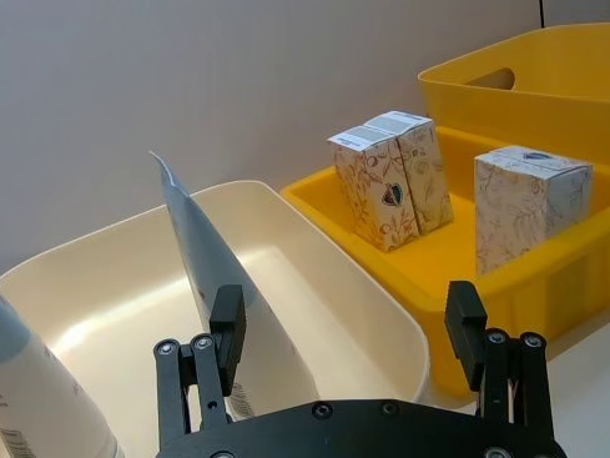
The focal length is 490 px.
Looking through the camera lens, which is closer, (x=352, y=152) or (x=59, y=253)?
(x=352, y=152)

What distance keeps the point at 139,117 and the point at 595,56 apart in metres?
0.472

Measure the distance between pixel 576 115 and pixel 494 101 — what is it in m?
0.080

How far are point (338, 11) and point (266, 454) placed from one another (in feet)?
1.444

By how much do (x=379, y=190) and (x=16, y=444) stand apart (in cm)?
28.9

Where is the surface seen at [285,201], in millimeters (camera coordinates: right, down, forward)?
(-16, -22, 397)

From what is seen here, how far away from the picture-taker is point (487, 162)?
0.293 m

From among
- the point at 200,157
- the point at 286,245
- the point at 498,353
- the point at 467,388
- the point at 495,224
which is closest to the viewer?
the point at 498,353

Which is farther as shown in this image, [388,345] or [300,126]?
[300,126]

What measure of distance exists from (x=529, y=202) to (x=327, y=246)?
0.417 ft

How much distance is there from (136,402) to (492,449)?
0.305m

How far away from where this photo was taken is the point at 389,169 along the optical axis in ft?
1.310

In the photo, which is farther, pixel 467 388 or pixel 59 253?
pixel 59 253

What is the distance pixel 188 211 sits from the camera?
19.4 cm

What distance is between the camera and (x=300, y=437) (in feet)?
0.384

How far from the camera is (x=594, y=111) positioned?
0.307 meters

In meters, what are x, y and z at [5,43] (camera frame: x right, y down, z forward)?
(-0.235, -0.146, 0.387)

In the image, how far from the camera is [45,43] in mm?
396

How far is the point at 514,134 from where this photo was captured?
1.268 feet

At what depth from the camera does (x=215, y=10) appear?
1.408ft

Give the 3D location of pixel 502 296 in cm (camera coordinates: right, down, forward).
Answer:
(10.0, 3.4, 24.6)

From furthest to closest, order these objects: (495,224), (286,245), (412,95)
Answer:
(412,95) > (286,245) > (495,224)

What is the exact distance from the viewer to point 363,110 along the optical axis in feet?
1.672
